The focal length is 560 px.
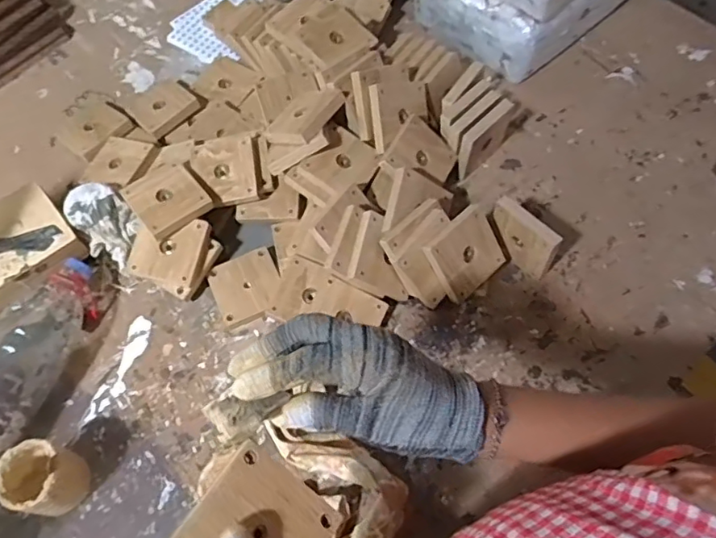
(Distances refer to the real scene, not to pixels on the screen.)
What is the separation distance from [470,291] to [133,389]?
0.412m

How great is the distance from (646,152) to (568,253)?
0.207m

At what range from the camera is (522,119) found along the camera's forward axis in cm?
83.9

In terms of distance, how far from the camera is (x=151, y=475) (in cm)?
59.5

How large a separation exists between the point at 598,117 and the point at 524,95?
4.48 inches

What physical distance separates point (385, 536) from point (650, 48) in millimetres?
835

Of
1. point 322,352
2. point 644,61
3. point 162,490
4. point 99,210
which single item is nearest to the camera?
point 322,352

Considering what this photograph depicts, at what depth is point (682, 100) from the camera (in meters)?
0.856

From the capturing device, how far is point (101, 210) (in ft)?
2.196

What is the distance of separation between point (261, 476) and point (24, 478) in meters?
0.363

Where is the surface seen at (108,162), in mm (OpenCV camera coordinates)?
(-334, -142, 747)

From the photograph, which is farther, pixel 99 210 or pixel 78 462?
pixel 99 210

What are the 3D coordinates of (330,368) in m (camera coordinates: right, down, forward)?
(-0.016, 0.059, 0.329)

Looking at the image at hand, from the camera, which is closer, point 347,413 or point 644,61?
point 347,413

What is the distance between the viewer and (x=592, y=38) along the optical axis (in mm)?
918

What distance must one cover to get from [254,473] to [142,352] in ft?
1.231

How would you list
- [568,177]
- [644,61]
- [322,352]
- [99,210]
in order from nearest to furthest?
[322,352] < [99,210] < [568,177] < [644,61]

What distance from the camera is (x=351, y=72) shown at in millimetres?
709

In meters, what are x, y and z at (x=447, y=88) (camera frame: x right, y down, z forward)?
(0.119, -0.240, 0.757)

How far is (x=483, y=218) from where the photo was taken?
0.649 metres

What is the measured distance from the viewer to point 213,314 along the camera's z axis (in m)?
0.683

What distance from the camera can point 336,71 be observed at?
2.361 feet

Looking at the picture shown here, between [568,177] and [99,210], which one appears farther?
[568,177]
